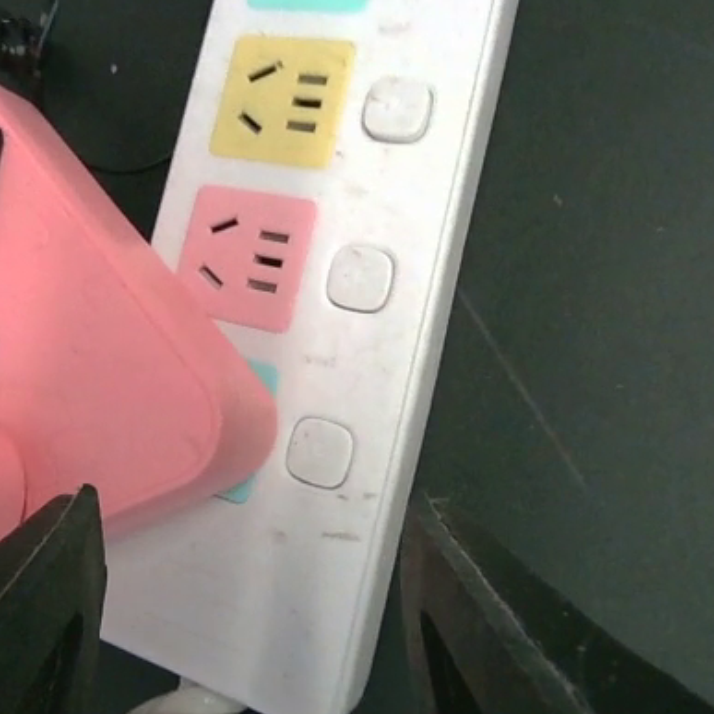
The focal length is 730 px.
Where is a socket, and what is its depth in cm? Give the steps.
Location: (286, 85)
Opposite edges: (271, 162), (292, 38)
Span in the image = √((292 - 271)² + (162 - 38)²) = 126 px
Actual span ≈ 3.4 cm
Distance = focal length · actual span / span in the image = 730 · 3.4 / 126 = 19.7 cm
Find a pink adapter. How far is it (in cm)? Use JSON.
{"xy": [39, 368], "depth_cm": 16.4}
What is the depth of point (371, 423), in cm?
16.5
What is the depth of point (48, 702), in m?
0.083
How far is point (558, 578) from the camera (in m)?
0.172
